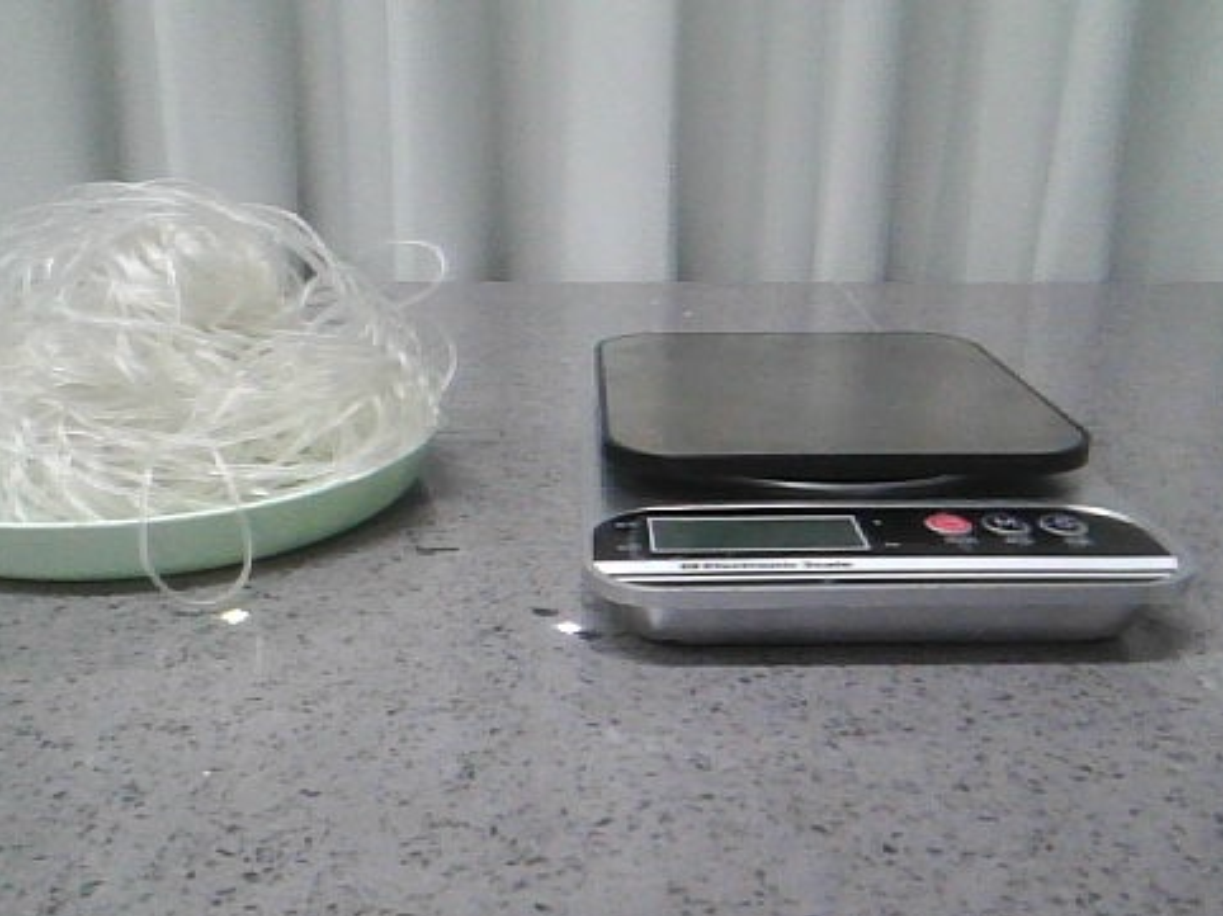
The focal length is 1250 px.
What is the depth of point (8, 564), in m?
0.331
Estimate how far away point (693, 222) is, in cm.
81.9
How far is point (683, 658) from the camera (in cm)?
30.2
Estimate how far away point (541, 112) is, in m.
0.783
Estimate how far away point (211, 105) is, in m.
0.726
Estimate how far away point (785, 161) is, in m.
0.798
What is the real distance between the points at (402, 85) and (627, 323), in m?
0.189
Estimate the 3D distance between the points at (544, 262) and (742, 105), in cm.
16.3
